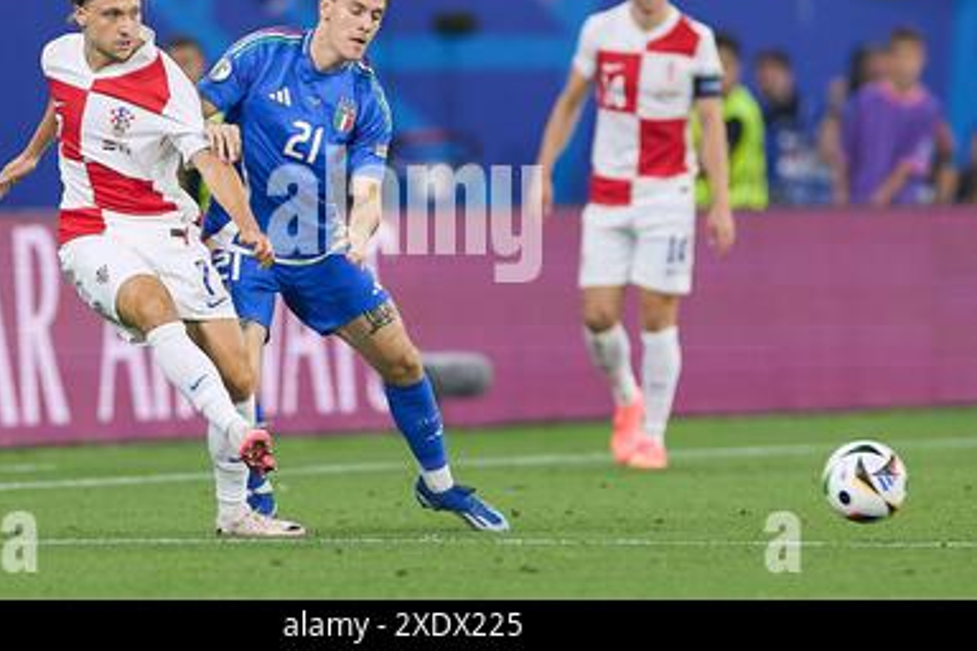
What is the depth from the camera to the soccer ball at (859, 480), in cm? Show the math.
Edge pixels: (821, 480), (908, 480)
True size across the view ~ 31.5 cm
Size in pixels = 908 - 821 = 87 px
Focal length ~ 3170 px
Depth = focal length * true size / size in pixels = 3170 * 31.5 / 87 = 1147.8 cm
